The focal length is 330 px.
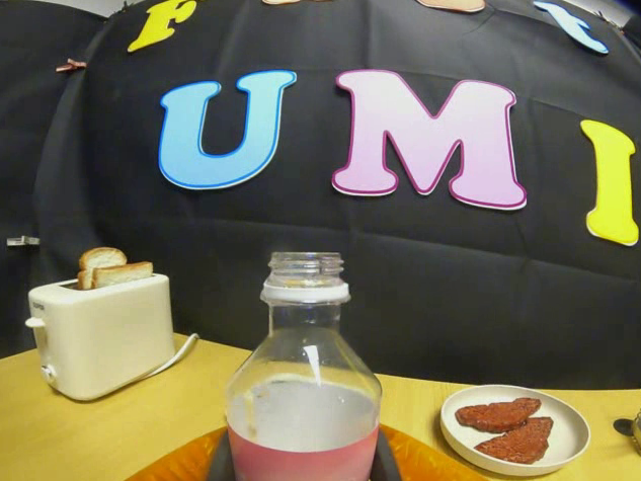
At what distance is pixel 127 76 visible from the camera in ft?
2.46

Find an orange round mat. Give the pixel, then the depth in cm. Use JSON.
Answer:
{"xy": [158, 476], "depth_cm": 7.4}

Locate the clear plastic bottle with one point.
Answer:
[303,425]

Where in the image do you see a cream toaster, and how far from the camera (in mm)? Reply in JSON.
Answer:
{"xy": [101, 335], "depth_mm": 340}

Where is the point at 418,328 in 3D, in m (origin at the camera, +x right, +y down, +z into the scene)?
(0.169, 0.167, 0.528)

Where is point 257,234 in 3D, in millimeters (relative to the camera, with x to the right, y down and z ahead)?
(-115, -15, 608)

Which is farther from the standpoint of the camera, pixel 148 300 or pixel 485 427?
pixel 148 300

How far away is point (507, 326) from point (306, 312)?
52.6 cm

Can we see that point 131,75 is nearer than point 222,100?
No

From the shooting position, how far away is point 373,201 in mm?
559

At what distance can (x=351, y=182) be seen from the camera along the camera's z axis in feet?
1.86

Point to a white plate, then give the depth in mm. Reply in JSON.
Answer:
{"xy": [563, 425], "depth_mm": 264}

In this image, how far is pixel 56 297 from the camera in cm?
29.9

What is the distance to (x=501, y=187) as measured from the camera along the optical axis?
1.670ft

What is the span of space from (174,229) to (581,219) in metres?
0.81

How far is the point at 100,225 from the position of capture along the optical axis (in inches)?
29.30

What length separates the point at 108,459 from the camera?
7.95 inches

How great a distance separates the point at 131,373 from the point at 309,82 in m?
0.67

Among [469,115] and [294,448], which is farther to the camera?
[469,115]

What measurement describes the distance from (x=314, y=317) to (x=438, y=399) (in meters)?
0.40

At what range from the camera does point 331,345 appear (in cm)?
10.5
